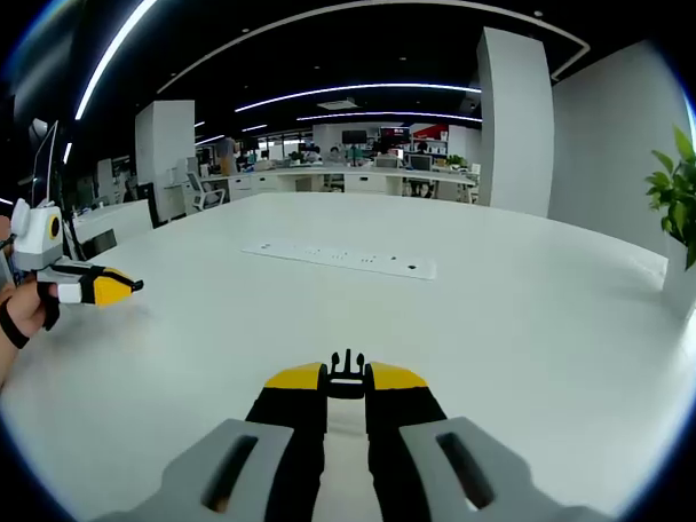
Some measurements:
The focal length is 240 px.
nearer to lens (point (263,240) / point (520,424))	Point (520,424).
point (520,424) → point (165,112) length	17 ft.
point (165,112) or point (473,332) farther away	Point (165,112).
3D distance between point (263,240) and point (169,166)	15 ft.
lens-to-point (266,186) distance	8 ft.
